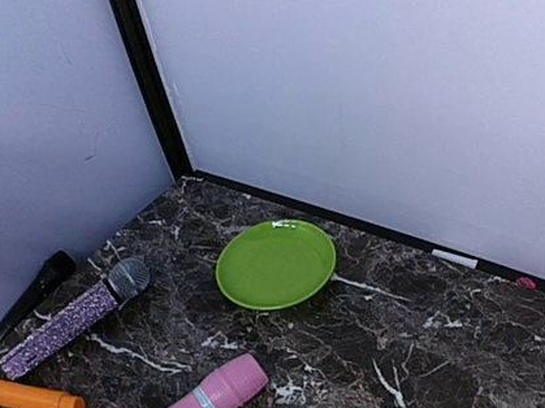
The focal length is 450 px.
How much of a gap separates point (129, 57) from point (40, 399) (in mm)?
529

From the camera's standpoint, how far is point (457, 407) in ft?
1.21

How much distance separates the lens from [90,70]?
0.64m

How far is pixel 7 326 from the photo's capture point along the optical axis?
582 millimetres

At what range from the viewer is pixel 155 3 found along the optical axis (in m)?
0.62

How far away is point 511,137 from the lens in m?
0.41

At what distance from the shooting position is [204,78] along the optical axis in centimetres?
65.3

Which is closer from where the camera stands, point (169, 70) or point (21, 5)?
point (21, 5)

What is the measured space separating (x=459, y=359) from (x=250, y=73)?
442 mm

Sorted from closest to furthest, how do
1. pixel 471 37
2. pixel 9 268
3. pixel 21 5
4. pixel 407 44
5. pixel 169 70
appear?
pixel 471 37 < pixel 407 44 < pixel 21 5 < pixel 9 268 < pixel 169 70

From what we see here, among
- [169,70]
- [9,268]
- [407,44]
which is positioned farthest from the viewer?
[169,70]

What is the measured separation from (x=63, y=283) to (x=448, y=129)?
0.57 m

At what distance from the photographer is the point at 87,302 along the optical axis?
0.53 meters

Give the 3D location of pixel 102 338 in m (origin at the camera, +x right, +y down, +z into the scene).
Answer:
(-0.220, 0.169, 0.526)

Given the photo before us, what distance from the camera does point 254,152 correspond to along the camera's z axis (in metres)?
0.69

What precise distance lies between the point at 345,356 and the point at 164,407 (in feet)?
0.66

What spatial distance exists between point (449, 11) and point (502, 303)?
0.32 meters

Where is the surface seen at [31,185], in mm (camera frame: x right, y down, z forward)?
(-363, -32, 607)

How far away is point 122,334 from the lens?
0.53 m

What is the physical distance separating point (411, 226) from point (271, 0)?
0.34 metres

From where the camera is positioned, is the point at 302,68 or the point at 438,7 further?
the point at 302,68

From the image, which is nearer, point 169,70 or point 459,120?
point 459,120

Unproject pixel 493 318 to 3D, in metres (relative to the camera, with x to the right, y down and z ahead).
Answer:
(0.241, 0.124, 0.435)
